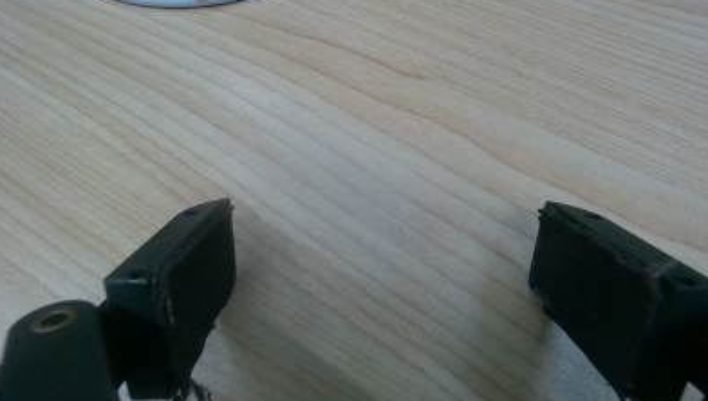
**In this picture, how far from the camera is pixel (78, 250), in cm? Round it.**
11 cm

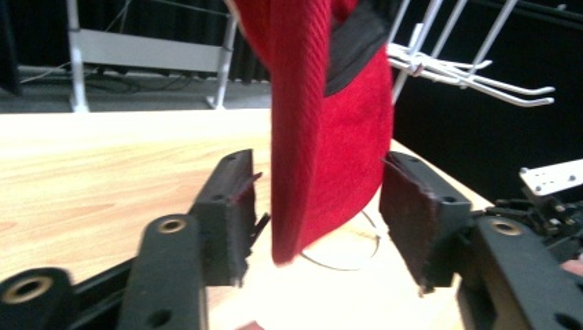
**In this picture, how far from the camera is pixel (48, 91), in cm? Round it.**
152 cm

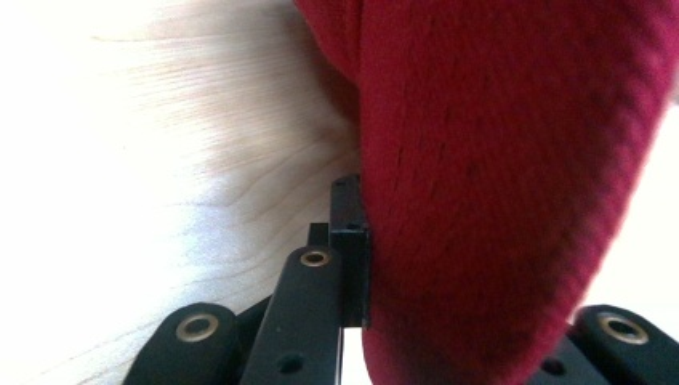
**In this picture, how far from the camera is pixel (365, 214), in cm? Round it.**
9 cm

